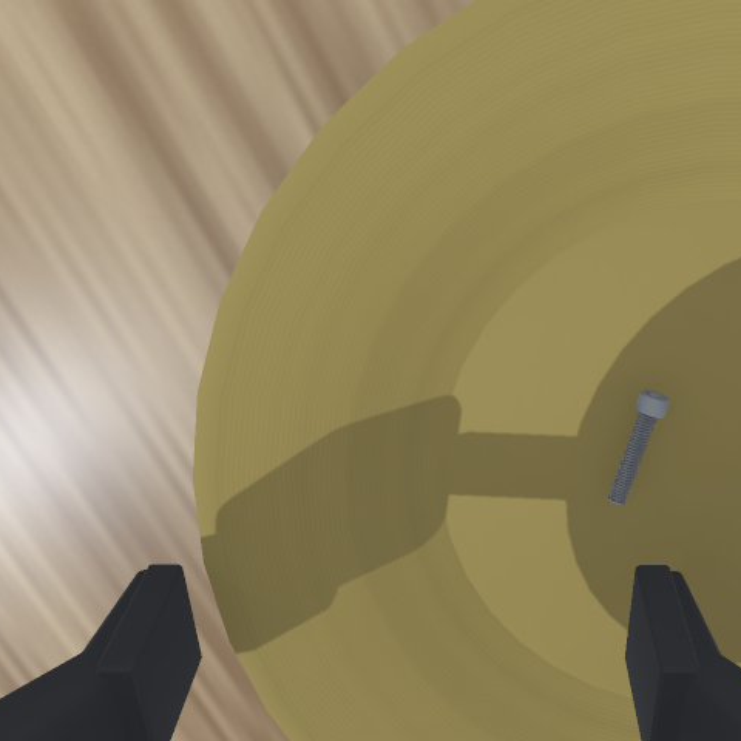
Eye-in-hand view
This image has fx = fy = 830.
What's the distance to the bolt at pixel (638, 443) from the camera position? [millimetres] A rough figure will do. Digits only.
129
Determine if the plate at pixel (528, 338) is positioned left of the end effector. Reply YES or NO.
NO.
How far left or right should I steer the arm to line up with the bolt at pixel (638, 443)? [millimetres] A rough figure will do. Digits only. Positive means right.
35
